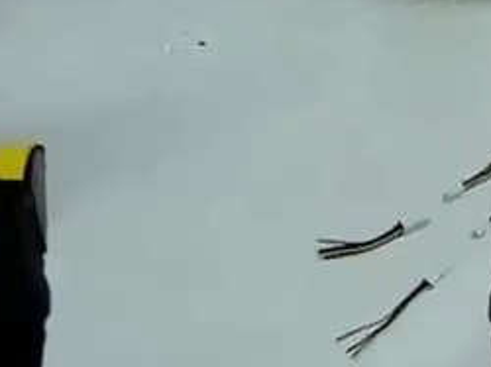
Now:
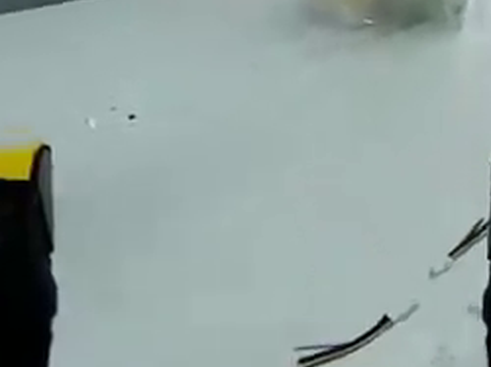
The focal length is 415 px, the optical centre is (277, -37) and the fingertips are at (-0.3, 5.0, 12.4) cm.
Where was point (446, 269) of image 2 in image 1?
[458, 196]
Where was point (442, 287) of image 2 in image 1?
[453, 211]
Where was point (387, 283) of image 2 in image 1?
[404, 200]
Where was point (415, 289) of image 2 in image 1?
[428, 208]
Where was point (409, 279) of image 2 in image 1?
[424, 199]
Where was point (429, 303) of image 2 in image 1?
[438, 221]
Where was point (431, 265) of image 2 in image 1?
[445, 191]
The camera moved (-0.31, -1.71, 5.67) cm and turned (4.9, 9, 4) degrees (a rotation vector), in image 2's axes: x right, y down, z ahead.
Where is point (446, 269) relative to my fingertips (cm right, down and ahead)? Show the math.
In image 1: (458, 196)
Lens distortion: too large to triangulate
Depth by eye ≈ 23.0 cm
Right of the camera ≈ 12.8 cm
Down from the camera ≈ 23.1 cm
Offset = (right, down, depth) - fingertips = (12.8, 23.1, 23.0) - (-0.3, 5.0, 12.4) = (13.1, 18.1, 10.6) cm
Is that point where the fingertips would close? no
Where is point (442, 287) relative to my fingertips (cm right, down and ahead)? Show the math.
In image 1: (453, 211)
Lens distortion: too large to triangulate
Depth by eye ≈ 21.4 cm
Right of the camera ≈ 12.0 cm
Down from the camera ≈ 23.5 cm
Offset = (right, down, depth) - fingertips = (12.0, 23.5, 21.4) - (-0.3, 5.0, 12.4) = (12.3, 18.5, 9.0) cm
Is that point where the fingertips would close? no
